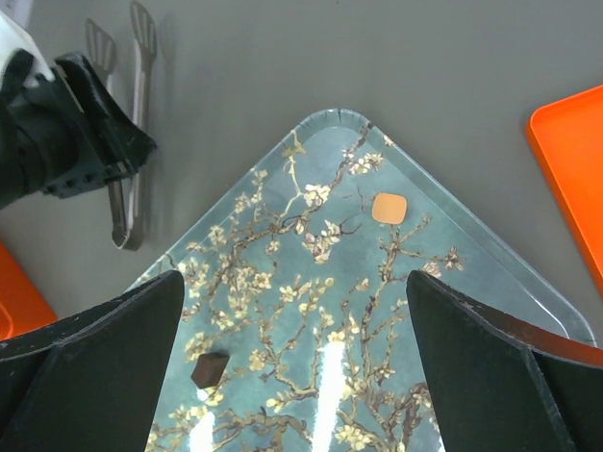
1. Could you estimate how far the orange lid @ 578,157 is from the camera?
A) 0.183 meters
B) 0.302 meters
B) 0.302 meters
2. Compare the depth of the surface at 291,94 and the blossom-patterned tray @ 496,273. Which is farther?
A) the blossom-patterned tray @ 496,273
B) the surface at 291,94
B) the surface at 291,94
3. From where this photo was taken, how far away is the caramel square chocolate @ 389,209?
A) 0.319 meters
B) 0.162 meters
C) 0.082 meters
A) 0.319 meters
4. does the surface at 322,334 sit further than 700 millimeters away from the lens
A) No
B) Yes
A) No
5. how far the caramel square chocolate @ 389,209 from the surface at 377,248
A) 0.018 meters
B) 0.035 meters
B) 0.035 meters
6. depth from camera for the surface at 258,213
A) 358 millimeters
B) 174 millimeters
A) 358 millimeters
